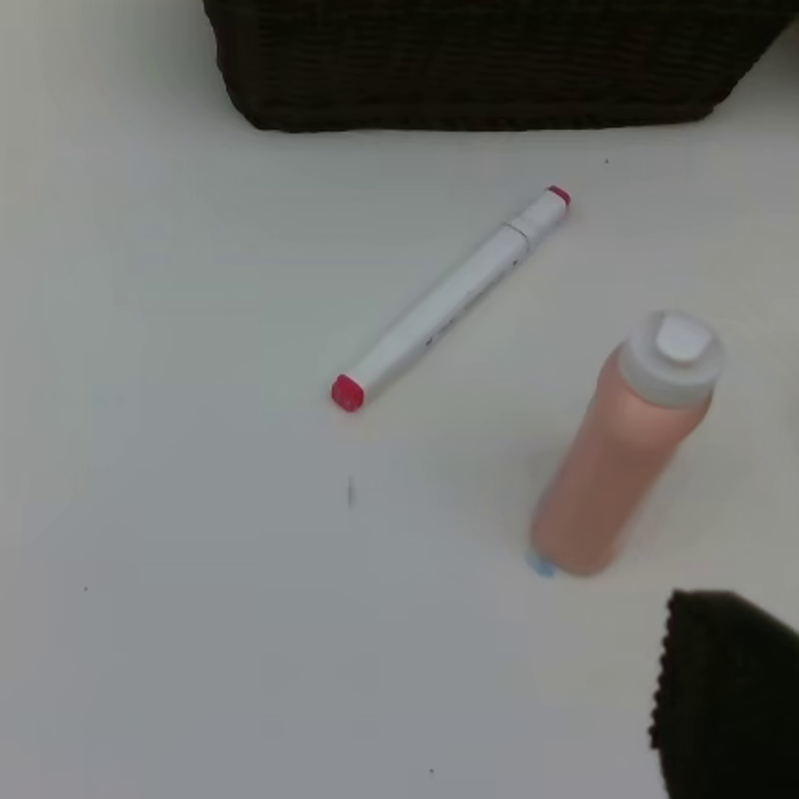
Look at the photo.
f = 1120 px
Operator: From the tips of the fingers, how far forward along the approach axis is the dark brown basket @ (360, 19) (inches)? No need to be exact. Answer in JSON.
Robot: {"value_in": 14}
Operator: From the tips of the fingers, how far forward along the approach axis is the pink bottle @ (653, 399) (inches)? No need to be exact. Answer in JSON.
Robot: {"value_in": 8}
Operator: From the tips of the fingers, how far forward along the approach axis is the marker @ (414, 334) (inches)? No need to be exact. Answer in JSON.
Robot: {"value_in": 12}
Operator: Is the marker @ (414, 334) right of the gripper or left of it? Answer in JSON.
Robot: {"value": "right"}
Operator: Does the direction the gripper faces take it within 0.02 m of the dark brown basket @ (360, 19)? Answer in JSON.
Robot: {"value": false}
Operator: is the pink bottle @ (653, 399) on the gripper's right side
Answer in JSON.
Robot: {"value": true}
